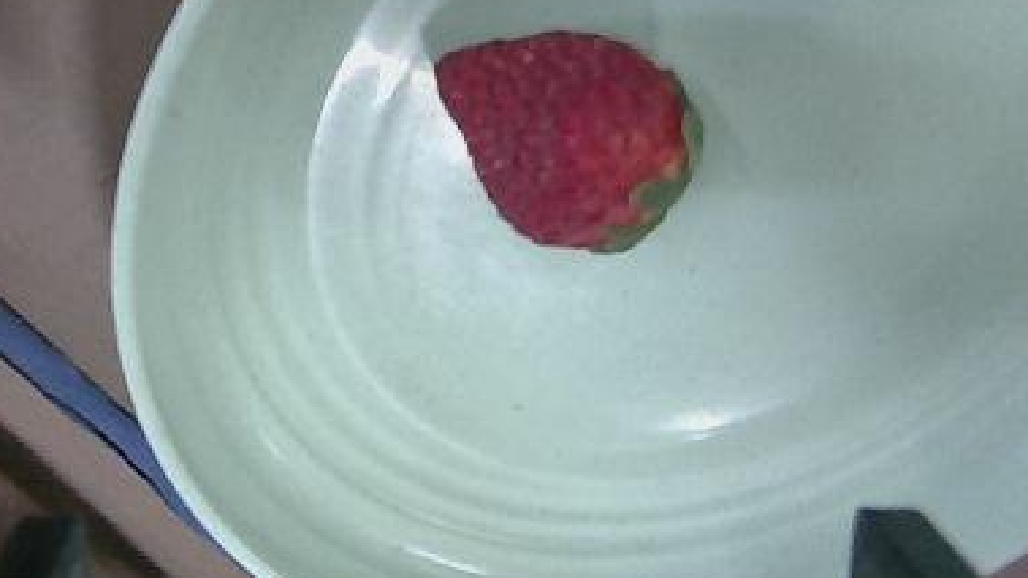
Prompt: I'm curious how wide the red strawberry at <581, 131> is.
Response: About 0.032 m, judging by the image.

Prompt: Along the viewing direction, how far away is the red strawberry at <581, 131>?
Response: 0.187 m.

